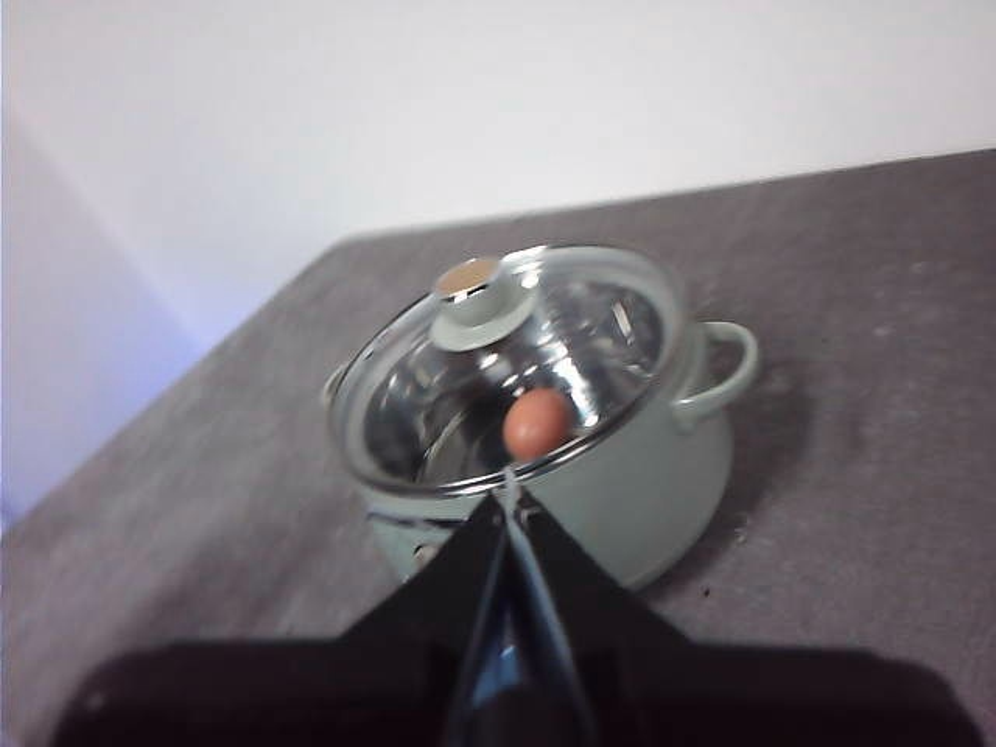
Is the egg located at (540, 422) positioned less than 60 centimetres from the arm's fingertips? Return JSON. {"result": true}
